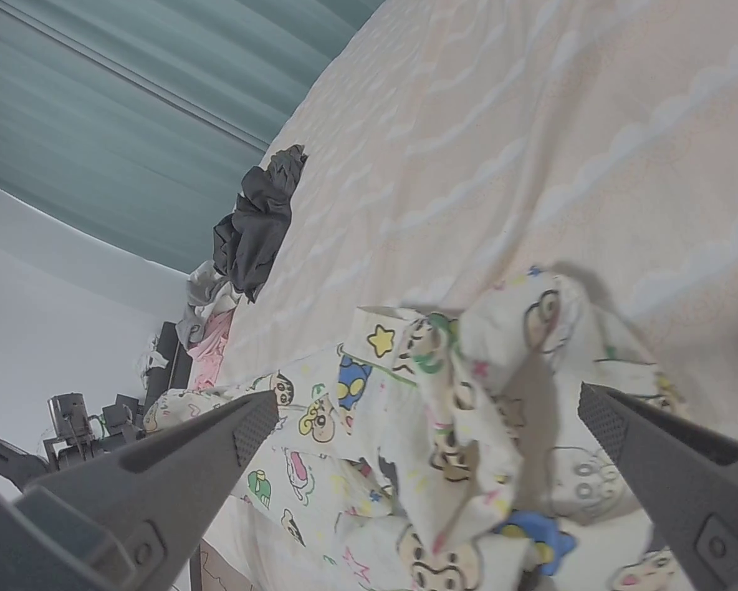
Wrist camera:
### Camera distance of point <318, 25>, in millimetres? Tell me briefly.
Point <318, 25> is at a depth of 1101 millimetres.

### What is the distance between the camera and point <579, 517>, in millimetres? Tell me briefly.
In camera coordinates, point <579, 517> has a depth of 117 millimetres.

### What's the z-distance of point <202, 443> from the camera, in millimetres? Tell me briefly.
Looking through the camera, point <202, 443> is about 68 millimetres away.

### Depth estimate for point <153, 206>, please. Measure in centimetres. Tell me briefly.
Along the camera's viewing axis, point <153, 206> is 200.2 centimetres out.

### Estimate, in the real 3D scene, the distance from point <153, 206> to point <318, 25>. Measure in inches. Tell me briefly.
Measured in 3D, the distance from point <153, 206> to point <318, 25> is 65.0 inches.

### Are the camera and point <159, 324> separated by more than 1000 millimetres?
Yes

